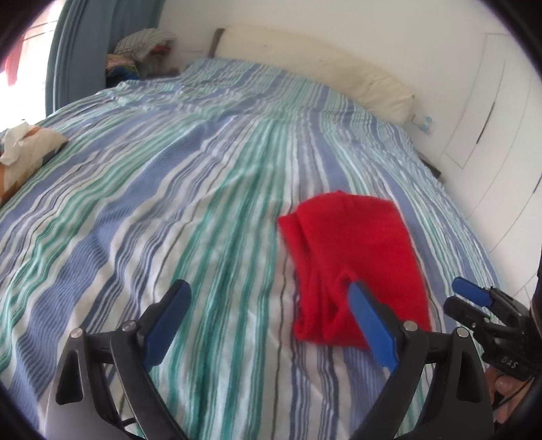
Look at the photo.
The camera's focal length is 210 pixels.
Q1. Compute the norm of the vector from the spot at pixel column 416, row 308 to the striped bed located at column 203, row 203.
A1. 280 millimetres

Q2. I'd like the distance from the camera to the spot at pixel column 96, row 214.
A2. 186 millimetres

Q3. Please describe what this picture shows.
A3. The picture shows a piece of red cloth lying on a bed with a striped cover, with black gripper parts in the foreground.

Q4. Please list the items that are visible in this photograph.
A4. A bed with a patterned cover, a piece of red fabric, a pale headboard or pillow, a curtain, and black gripper parts are visible.

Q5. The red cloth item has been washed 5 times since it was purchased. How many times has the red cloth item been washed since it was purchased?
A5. 5 times

